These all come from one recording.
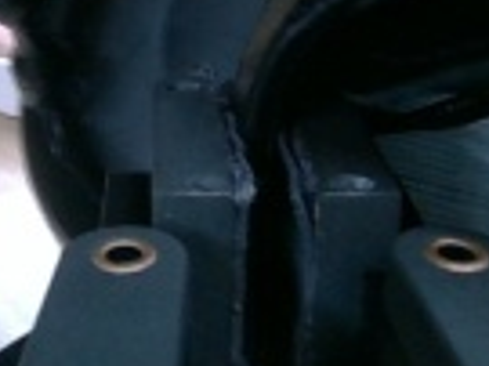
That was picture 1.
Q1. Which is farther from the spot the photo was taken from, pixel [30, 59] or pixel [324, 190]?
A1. My answer is pixel [30, 59].

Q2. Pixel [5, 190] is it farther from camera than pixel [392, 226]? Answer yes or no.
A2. yes

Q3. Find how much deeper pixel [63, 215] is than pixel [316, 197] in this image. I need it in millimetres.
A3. 111 mm, approximately.

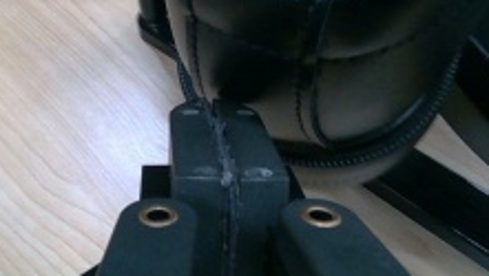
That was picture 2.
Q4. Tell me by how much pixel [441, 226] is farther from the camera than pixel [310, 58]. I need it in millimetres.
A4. My estimate is 156 mm.

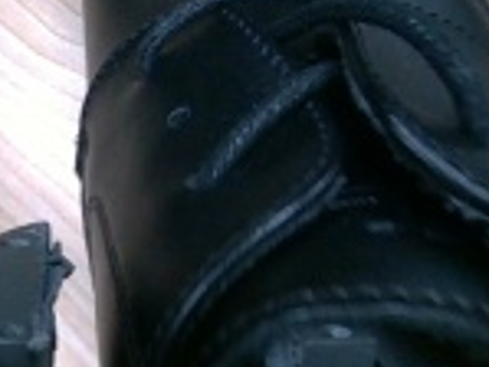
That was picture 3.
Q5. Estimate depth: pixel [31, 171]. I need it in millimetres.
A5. 212 mm from the camera.

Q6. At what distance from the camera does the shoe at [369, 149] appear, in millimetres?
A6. Depth: 87 mm.

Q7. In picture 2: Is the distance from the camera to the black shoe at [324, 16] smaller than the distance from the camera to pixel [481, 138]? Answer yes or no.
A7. yes

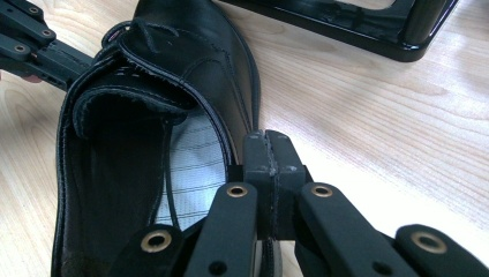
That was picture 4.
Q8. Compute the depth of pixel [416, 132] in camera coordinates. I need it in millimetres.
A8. About 163 mm.

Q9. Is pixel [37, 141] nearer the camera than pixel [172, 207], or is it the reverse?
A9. pixel [172, 207]

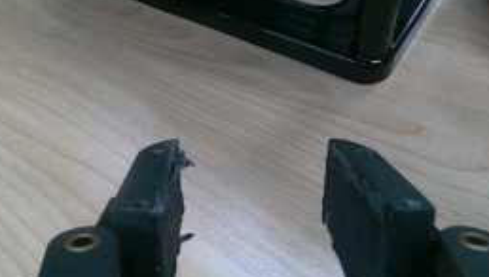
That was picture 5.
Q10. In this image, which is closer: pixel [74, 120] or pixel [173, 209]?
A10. Pixel [173, 209] is in front.

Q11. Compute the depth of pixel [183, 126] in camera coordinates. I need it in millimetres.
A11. The camera is 204 mm from pixel [183, 126].

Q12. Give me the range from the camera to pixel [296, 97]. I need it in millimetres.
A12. Somewhere near 204 mm.

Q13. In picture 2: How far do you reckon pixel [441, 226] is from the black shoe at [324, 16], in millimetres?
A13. About 192 mm.

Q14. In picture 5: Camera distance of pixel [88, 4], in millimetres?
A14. Approximately 268 mm.

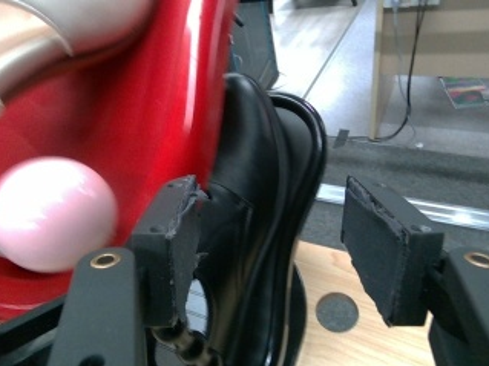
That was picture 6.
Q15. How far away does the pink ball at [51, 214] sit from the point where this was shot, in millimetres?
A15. 88 mm, roughly.

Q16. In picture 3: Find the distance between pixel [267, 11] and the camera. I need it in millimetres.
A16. That's 107 mm.

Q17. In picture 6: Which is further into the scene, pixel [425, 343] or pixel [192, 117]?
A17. Pixel [425, 343] is further away.

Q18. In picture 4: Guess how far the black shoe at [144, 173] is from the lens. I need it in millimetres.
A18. The camera is 190 mm from the black shoe at [144, 173].

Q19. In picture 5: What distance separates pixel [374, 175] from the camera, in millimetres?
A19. Roughly 84 mm from the viewpoint.

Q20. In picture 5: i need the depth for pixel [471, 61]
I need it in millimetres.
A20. 203 mm or so.

